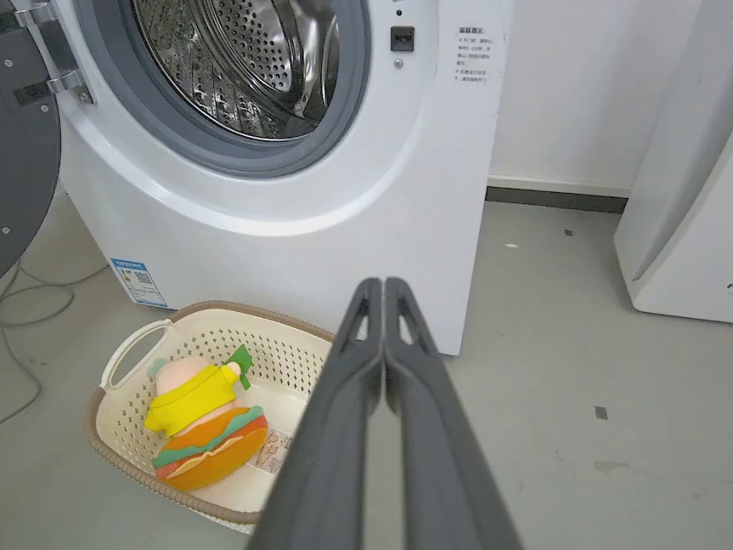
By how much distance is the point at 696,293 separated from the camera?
0.674 metres

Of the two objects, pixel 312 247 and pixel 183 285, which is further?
pixel 183 285

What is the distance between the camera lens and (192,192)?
0.594 m

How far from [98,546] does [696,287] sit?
94.4cm

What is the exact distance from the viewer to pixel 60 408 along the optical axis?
0.677 meters

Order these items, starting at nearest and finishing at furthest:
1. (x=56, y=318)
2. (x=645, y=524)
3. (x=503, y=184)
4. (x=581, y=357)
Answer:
1. (x=645, y=524)
2. (x=581, y=357)
3. (x=56, y=318)
4. (x=503, y=184)

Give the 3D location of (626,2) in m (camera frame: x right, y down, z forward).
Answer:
(0.459, -0.480, 0.702)

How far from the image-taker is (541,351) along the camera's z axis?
0.704 m

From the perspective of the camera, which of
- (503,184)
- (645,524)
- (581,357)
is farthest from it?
(503,184)

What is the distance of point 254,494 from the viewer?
1.806 ft

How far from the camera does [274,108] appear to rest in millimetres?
854

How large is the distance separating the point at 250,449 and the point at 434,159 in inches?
17.12

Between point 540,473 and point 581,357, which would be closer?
point 540,473

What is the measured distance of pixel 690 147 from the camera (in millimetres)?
578

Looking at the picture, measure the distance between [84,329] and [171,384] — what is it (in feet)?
1.244

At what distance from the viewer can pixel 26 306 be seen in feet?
2.841

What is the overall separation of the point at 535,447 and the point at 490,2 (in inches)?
21.57

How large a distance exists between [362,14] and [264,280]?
399 mm

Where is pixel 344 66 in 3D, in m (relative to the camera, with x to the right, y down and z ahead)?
(-0.023, -0.213, 0.422)

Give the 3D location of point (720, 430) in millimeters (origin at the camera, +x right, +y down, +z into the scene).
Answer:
(509, 224, 580)

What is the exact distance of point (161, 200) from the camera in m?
0.597

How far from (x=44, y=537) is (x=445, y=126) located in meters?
0.704

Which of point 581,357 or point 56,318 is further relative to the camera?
point 56,318
